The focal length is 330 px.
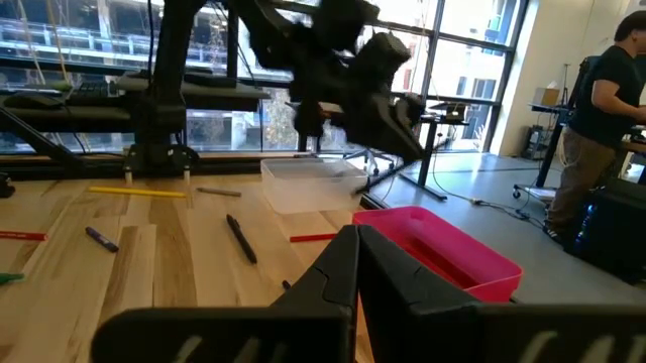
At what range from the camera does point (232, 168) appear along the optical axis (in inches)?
29.07

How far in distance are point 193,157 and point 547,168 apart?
3.77 metres

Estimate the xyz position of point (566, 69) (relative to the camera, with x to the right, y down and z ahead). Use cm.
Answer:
(329.8, -157.2, 450.6)

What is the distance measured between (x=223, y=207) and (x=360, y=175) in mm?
261

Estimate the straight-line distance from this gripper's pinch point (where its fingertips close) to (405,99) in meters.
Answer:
0.34

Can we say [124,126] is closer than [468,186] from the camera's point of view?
Yes

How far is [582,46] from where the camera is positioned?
4451 mm

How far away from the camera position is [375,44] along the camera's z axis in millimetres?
399

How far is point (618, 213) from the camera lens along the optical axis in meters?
2.13

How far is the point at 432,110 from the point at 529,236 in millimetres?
1346

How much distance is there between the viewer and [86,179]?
0.61 metres

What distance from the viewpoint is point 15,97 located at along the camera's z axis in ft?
2.74

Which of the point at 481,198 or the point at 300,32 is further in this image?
the point at 481,198

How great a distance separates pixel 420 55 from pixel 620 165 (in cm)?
236.8

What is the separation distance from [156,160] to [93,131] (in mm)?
402

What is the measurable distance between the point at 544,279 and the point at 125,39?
3.62 m

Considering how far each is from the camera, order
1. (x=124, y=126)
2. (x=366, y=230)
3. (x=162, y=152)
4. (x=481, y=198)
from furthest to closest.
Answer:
(x=481, y=198), (x=124, y=126), (x=162, y=152), (x=366, y=230)

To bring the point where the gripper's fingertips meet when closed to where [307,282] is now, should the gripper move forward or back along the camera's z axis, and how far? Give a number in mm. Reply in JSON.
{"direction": "back", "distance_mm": 42}

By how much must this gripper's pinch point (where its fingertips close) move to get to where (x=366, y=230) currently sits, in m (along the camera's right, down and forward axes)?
(0.001, -0.004, -0.009)

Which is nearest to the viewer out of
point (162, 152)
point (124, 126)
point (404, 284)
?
point (404, 284)

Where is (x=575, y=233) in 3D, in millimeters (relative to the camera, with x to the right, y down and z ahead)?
(1794, 377, 2362)

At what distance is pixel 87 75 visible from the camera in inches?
107.83

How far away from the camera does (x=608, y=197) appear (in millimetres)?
2177

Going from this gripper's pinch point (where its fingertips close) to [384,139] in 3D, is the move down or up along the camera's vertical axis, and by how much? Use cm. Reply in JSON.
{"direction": "up", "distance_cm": 6.8}

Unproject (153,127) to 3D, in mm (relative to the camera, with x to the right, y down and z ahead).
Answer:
(-348, -108, 644)

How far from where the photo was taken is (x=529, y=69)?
14.344 ft

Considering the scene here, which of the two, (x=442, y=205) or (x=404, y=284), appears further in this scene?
(x=442, y=205)
